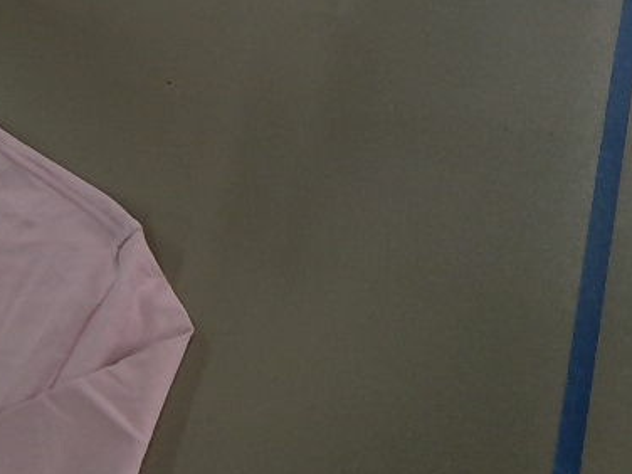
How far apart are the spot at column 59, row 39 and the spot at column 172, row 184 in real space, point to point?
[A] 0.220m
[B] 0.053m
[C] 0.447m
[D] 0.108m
[D]
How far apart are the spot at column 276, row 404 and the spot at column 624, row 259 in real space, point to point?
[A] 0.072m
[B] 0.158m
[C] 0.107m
[B]
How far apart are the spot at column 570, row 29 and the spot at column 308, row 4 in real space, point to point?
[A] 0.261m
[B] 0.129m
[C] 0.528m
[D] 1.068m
[B]
